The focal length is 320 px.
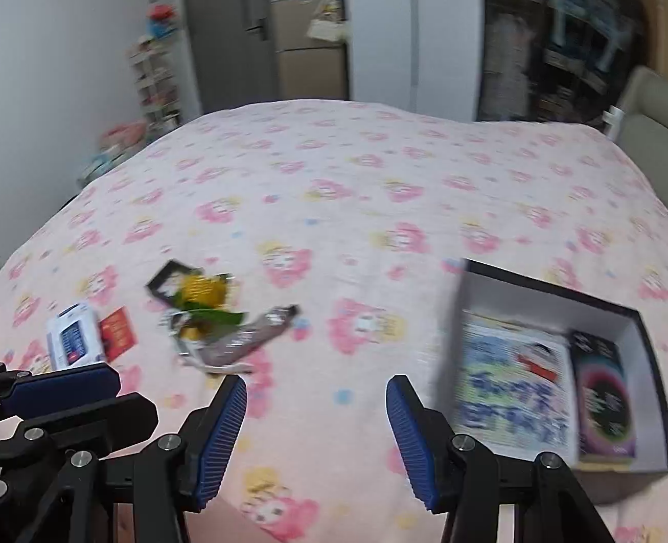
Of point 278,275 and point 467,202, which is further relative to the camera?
point 467,202

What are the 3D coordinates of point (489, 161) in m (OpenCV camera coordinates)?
(0.456, -0.327, 0.806)

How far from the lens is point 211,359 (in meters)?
0.363

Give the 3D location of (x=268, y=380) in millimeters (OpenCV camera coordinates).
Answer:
(-76, 127, 348)

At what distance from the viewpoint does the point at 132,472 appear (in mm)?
57

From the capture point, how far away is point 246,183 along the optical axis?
0.674 m

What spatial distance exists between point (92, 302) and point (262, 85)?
247.0cm

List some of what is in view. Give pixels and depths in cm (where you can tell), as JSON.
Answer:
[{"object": "red card", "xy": [117, 341], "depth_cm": 37.8}, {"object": "black box", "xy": [646, 338]}, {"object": "picture book", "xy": [513, 384], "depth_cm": 29.0}, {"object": "shiny grey wrapper", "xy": [253, 341], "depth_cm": 38.2}, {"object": "bright ring", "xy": [602, 400]}]

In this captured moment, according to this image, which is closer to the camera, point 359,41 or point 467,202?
point 467,202

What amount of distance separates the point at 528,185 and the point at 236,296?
0.754 metres

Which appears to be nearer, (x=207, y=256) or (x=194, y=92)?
(x=207, y=256)

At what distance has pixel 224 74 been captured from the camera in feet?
7.444

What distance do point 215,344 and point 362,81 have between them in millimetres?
1866

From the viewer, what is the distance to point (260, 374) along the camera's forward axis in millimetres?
353

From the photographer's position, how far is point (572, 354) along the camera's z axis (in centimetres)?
31.5

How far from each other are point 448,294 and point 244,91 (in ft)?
8.717

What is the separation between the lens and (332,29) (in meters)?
1.511

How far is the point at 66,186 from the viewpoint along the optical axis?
1.498 meters
